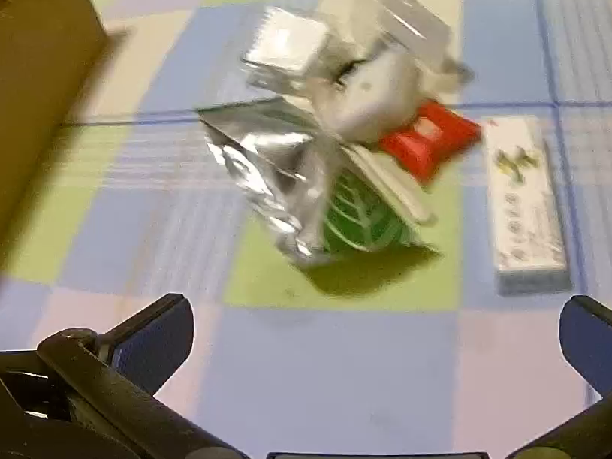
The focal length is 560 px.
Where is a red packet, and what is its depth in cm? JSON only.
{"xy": [438, 131], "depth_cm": 40.0}
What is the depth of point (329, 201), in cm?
33.9
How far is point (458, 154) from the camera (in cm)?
40.9
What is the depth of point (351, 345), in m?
0.321
